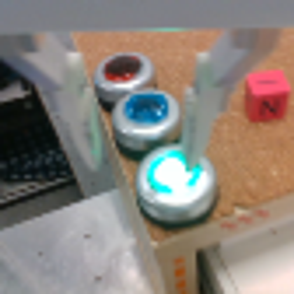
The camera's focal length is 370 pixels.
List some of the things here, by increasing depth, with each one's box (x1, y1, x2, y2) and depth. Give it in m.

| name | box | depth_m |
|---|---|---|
| glowing round push light | [136, 147, 217, 224] | 0.287 |
| blue round push light | [147, 150, 203, 196] | 0.296 |
| glowing round push light | [112, 91, 178, 150] | 0.335 |
| blue round push light | [126, 91, 168, 122] | 0.346 |
| pink letter block | [245, 70, 290, 122] | 0.348 |
| glowing round push light | [94, 52, 154, 105] | 0.387 |
| red round push light | [105, 56, 140, 80] | 0.393 |

